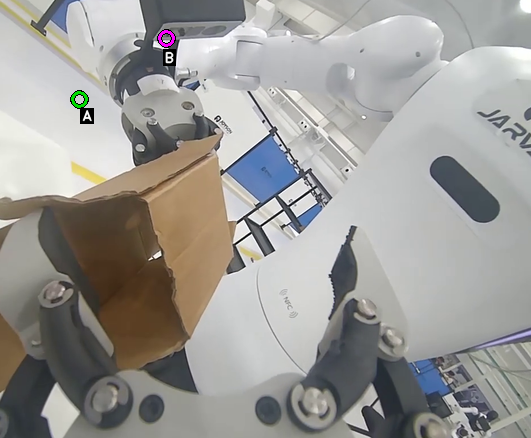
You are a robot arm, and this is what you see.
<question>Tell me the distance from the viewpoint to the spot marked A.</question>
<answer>approx. 1.89 m</answer>
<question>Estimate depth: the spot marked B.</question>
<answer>approx. 0.18 m</answer>
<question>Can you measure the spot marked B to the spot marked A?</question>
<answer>approx. 2.35 m</answer>
